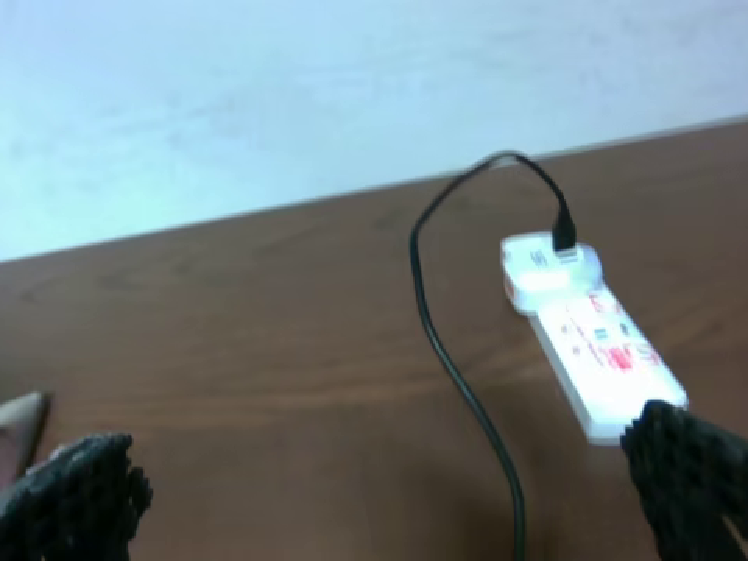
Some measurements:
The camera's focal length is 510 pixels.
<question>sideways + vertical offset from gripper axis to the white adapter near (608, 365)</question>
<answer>right: 6.5 in, down: 4.8 in</answer>
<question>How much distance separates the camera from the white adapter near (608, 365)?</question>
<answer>~13.2 in</answer>
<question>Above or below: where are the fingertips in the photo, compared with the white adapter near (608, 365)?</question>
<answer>below</answer>
